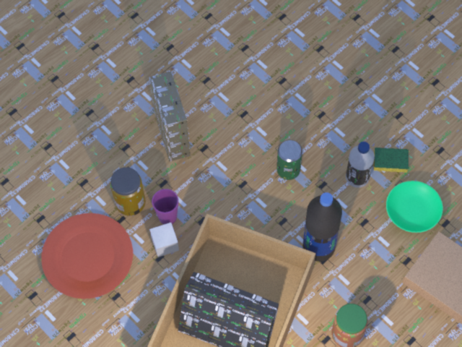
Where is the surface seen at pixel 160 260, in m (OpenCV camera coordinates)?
(-0.188, 0.232, 2.931)

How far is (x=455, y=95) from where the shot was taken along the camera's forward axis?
3.137m

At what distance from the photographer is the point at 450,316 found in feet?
9.362

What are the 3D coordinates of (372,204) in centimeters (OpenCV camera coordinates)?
(38.4, 8.3, 299.4)

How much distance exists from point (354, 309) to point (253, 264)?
1.070 feet

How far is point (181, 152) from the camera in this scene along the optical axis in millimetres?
3031

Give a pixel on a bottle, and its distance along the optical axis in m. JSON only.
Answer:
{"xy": [359, 165], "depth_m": 2.898}

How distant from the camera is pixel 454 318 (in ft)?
9.338

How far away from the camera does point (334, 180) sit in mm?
3026

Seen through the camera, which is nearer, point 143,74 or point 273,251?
point 273,251

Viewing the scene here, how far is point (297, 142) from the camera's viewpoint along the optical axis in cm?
294.3

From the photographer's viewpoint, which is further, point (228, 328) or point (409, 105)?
point (409, 105)

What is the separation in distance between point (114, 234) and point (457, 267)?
0.910 metres

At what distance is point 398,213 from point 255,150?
432 millimetres

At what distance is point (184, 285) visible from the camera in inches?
112.50

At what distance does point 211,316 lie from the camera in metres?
2.741

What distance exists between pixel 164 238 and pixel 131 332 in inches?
10.15

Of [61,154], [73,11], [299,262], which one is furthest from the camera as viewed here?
[73,11]
